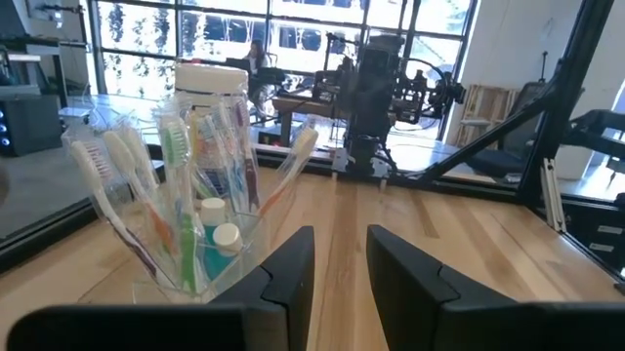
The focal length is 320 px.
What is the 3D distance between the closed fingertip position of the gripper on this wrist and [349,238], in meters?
0.367

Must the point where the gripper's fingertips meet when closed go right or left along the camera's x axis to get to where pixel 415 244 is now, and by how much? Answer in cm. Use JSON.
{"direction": "right", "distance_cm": 14.1}

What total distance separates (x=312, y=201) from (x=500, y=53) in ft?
14.665

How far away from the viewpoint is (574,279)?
427 mm

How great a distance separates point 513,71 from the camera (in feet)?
13.158

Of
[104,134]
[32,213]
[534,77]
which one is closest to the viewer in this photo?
[104,134]

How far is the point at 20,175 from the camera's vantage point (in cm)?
250.9

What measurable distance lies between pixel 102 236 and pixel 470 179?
2.332 feet

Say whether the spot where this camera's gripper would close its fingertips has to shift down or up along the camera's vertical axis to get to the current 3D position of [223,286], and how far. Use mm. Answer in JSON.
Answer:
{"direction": "down", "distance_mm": 75}

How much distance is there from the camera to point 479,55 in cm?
403.2

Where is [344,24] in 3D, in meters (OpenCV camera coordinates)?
(0.390, -2.020, 4.126)

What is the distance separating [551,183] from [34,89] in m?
4.119

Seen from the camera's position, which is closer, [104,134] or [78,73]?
[104,134]

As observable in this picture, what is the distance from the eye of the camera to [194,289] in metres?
0.240

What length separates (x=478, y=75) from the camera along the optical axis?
408.8cm

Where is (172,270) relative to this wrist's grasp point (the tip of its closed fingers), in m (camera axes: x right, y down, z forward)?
(-0.115, 0.049, 0.123)

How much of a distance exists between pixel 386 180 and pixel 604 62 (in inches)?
161.87

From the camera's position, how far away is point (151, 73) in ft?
14.629

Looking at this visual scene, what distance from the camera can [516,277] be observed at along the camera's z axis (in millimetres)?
417

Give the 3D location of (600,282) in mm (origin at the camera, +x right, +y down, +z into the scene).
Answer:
(388, 141, 425)

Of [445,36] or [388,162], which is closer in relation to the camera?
[388,162]

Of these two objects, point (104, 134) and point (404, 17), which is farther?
point (404, 17)

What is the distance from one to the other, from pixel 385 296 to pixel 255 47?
4552 mm

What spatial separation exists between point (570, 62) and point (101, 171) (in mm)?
744

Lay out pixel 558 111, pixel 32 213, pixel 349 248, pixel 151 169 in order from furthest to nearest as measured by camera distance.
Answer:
1. pixel 32 213
2. pixel 558 111
3. pixel 349 248
4. pixel 151 169

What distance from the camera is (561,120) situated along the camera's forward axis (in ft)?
1.993

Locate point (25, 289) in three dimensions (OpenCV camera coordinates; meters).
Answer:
(-0.282, 0.108, 0.306)
